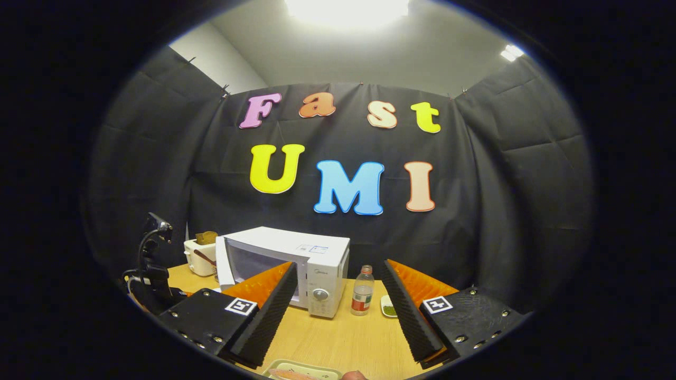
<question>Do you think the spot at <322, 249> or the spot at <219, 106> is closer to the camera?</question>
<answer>The spot at <322, 249>.</answer>
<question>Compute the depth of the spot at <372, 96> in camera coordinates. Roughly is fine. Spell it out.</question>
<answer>Ninety-two centimetres.</answer>
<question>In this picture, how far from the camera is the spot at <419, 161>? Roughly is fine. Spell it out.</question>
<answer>Eighty-two centimetres.</answer>
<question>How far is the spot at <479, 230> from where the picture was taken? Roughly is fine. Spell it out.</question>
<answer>Sixty centimetres.</answer>
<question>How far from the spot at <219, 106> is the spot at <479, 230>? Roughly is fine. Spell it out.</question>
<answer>One hundred ninety-three centimetres.</answer>
